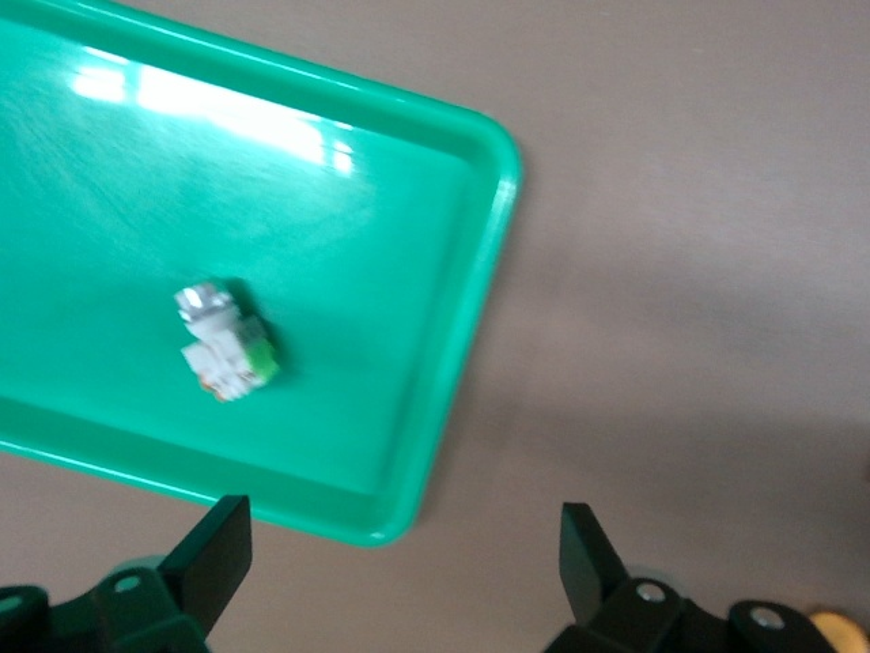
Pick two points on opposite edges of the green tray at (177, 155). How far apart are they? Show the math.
Physical size ≈ 24.9 cm
Edge pixels: (154, 489), (270, 52)
Size in pixels = sqrt((270 - 154)^2 + (489 - 52)^2) = 452 px
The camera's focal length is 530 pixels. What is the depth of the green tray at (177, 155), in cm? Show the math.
Distance = focal length * physical size / size in pixels = 530 * 24.9 / 452 = 29.2 cm
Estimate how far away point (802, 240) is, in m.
0.290
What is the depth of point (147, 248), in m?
0.297
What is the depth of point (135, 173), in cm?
28.6
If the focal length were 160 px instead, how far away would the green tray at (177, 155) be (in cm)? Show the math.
Distance = focal length * physical size / size in pixels = 160 * 24.9 / 452 = 8.8 cm
